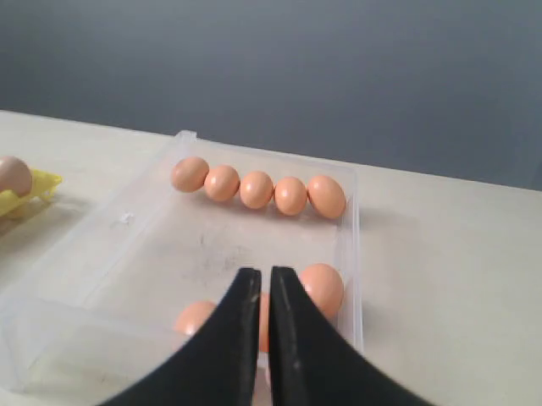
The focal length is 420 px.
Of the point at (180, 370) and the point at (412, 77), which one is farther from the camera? The point at (412, 77).
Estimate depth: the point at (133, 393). 6.1 cm.
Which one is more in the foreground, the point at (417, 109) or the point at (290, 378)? The point at (290, 378).
